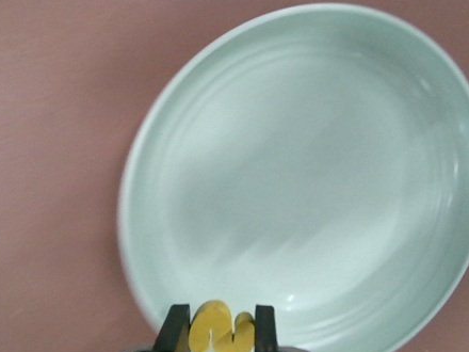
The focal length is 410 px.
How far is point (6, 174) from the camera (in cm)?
18.9
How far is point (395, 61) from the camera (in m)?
0.211
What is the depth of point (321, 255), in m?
0.238
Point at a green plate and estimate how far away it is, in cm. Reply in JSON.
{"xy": [335, 169], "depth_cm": 22.8}
